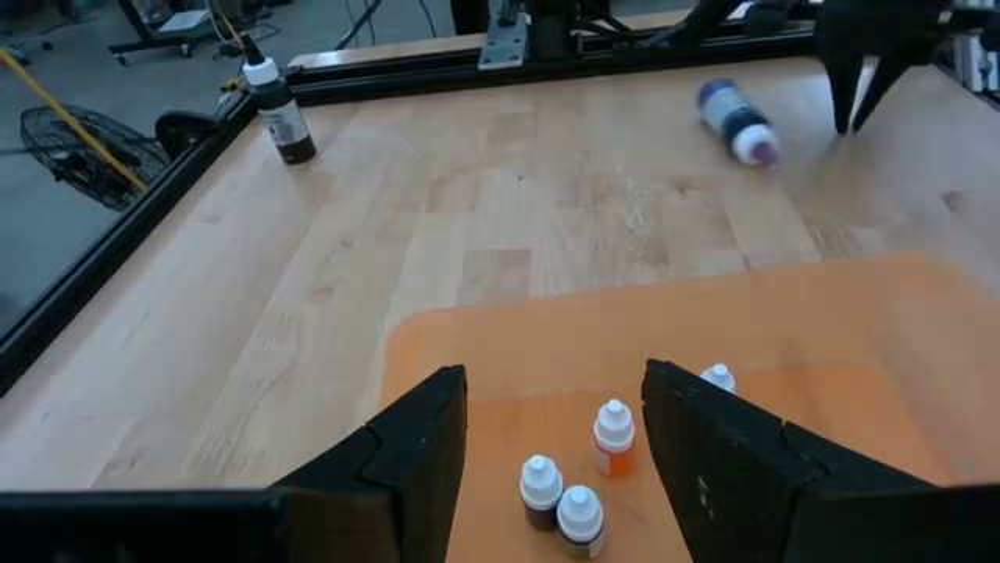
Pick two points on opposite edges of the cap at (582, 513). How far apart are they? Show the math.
Physical size ≈ 1.7 cm
Endpoints: (557, 513), (602, 513)
Apparent size = 602 − 557 = 45 px
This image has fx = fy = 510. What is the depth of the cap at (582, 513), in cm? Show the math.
Depth = focal length × physical size / apparent size = 510 × 1.7 / 45 = 19.3 cm
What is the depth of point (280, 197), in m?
0.47
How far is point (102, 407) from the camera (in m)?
0.32
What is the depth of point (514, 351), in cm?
25.4
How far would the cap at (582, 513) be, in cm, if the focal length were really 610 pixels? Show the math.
Depth = focal length × physical size / apparent size = 610 × 1.7 / 45 = 23.0 cm
